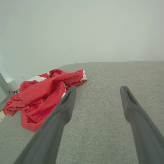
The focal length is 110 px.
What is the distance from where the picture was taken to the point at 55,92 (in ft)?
0.932

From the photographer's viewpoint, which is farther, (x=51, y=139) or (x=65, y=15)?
(x=65, y=15)

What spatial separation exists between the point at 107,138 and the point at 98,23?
1.831 feet

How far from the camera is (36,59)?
0.787 metres

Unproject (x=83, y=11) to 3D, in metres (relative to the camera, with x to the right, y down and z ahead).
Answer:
(0.007, -0.357, 0.569)

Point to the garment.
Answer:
(42, 98)

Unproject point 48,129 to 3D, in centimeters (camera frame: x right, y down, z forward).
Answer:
(-2.0, 2.9, 6.8)

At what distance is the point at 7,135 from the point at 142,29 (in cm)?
67.0

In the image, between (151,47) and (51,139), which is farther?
(151,47)

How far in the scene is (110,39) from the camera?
1.945ft

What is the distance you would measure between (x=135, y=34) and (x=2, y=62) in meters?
0.935

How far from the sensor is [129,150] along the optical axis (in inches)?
6.75

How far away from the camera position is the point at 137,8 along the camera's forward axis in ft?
1.611

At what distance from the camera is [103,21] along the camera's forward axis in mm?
561

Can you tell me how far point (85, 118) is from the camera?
241mm

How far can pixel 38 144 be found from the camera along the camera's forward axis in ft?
0.194

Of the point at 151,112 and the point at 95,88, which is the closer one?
the point at 151,112

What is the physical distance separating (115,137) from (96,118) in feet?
0.186
